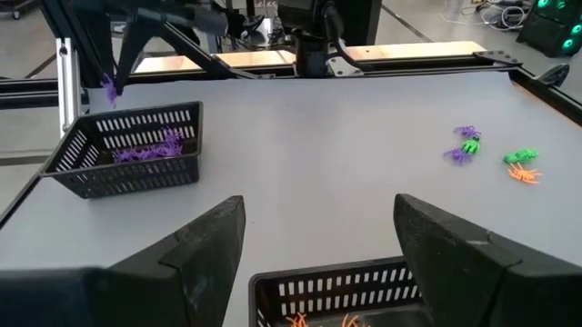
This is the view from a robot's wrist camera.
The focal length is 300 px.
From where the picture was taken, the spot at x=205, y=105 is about 46.2cm away.
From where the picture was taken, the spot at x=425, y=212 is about 8.8cm away.
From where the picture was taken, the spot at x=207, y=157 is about 37.5cm away.
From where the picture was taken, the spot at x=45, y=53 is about 261.7cm away.
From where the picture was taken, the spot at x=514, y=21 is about 298.7cm away.
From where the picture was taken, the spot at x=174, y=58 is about 58.4cm away.
